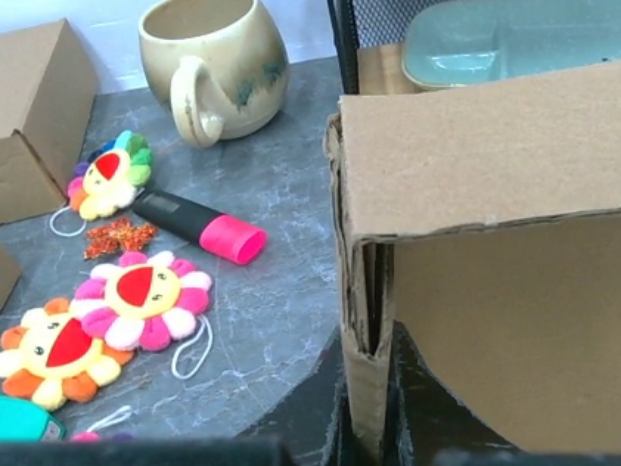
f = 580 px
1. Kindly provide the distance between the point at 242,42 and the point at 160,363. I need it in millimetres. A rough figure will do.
215mm
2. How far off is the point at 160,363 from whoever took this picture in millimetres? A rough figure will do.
316mm
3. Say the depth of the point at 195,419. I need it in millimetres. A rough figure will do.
286mm
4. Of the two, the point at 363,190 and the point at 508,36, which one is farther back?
The point at 508,36
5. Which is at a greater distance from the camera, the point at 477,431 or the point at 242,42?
The point at 242,42
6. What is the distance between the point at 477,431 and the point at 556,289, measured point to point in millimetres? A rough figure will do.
82mm
